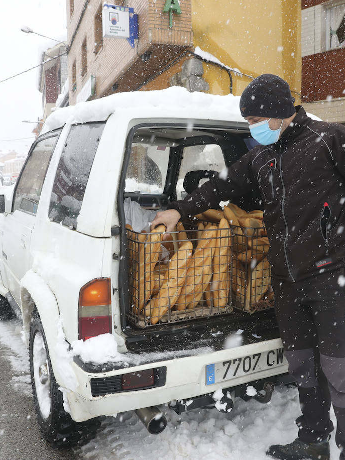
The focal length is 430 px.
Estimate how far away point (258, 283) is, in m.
2.678
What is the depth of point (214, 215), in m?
3.043
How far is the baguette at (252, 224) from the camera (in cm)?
271.5
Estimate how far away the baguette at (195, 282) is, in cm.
251.2
